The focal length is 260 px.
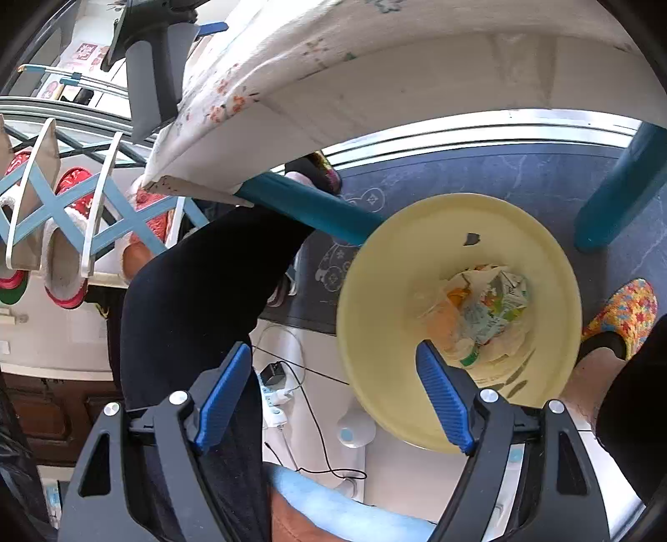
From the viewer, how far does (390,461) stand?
1.404 ft

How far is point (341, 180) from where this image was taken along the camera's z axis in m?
0.585

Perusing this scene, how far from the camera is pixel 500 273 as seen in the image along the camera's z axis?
27.5 centimetres

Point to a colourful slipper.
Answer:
(621, 309)

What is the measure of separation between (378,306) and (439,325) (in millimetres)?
115

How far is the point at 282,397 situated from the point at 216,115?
630mm

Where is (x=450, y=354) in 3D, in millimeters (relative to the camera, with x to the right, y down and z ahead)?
(174, 112, 341)

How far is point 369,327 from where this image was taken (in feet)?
0.879

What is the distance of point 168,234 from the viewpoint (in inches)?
15.16

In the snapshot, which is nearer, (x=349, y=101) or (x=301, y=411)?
(x=349, y=101)

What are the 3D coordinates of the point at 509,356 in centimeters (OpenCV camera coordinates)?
(26.2, 11.5, 30.4)

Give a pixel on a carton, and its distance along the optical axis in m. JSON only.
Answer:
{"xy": [488, 309], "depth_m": 0.290}

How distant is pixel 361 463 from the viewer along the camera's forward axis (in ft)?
1.499

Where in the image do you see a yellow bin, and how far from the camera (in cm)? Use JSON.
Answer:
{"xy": [384, 300], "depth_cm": 28.7}

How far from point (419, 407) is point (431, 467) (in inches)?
11.66

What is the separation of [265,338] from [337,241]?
344 mm

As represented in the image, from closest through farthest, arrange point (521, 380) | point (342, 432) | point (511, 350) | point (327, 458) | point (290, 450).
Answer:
point (521, 380), point (511, 350), point (342, 432), point (327, 458), point (290, 450)

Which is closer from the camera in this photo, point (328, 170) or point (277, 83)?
point (277, 83)

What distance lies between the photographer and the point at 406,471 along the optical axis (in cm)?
40.4

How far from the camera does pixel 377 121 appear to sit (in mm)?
119
